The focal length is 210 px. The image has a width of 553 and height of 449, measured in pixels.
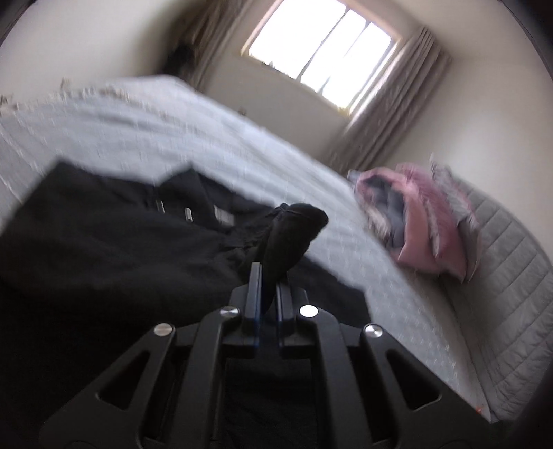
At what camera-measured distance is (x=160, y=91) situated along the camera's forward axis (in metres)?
0.854

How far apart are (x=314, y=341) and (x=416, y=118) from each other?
8.900ft

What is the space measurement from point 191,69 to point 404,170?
204.1 cm

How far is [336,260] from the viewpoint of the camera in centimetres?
54.6

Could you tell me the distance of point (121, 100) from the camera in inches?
22.18

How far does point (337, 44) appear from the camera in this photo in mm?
1676

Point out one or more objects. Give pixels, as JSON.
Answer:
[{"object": "bright window", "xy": [321, 52]}, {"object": "grey quilted headboard", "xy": [511, 294]}, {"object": "jacket", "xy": [103, 242]}]

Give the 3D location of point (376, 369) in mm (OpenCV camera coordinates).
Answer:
(32, 45, 46)

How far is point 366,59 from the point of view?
1725 millimetres

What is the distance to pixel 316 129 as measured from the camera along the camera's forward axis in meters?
2.137

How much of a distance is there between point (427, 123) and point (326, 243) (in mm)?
2220

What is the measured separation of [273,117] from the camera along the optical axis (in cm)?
210.8

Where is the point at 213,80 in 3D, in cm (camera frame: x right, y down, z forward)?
(-59.9, -147.2, 187.9)

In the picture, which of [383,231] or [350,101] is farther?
[350,101]

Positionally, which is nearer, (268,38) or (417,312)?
(417,312)

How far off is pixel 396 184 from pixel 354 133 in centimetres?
130.1

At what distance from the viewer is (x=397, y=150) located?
2044mm

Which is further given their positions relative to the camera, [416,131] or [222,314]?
[416,131]
